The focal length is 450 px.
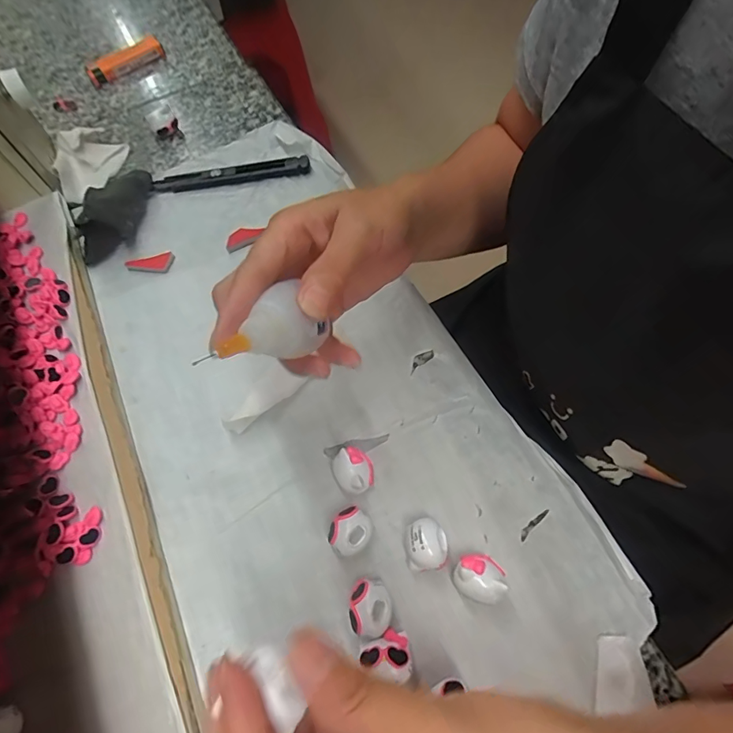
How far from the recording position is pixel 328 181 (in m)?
0.373

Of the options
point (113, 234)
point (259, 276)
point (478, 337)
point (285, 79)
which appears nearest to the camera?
point (259, 276)

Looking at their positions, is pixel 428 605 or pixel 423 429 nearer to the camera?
pixel 428 605

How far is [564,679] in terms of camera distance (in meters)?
0.222

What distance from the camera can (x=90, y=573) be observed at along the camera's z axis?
0.772 feet

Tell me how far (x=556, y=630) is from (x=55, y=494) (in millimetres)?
285

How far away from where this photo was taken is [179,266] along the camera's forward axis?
0.337 metres

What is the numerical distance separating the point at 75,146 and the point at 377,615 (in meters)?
0.434

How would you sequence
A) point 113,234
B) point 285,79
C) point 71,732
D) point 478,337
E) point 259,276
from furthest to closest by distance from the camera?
point 285,79 → point 478,337 → point 113,234 → point 71,732 → point 259,276

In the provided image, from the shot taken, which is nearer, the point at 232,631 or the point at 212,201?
the point at 232,631

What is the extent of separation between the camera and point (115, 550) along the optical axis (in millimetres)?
239

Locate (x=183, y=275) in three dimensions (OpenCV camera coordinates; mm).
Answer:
(-138, -68, 331)

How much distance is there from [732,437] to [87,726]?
32.4 centimetres

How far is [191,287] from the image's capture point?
327 mm

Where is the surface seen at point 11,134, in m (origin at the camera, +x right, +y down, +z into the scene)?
(-0.266, -0.174, 0.325)

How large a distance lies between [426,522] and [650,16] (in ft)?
0.811

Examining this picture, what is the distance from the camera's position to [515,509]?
25.7cm

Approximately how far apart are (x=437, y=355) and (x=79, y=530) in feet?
0.772

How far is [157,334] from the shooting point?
0.311 meters

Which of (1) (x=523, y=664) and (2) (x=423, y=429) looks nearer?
(1) (x=523, y=664)

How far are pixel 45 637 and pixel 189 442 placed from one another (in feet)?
0.388

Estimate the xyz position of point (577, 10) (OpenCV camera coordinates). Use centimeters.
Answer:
(10.0, -16.9, 21.5)

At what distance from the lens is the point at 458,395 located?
0.944ft
